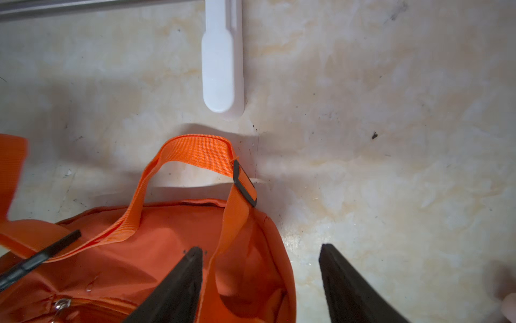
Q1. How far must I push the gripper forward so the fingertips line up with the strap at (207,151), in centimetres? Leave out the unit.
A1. 12.4

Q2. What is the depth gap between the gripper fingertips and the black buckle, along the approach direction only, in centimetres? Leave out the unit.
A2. 7.5

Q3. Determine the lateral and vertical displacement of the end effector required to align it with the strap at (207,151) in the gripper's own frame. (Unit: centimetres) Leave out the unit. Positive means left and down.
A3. 6.1, -0.3

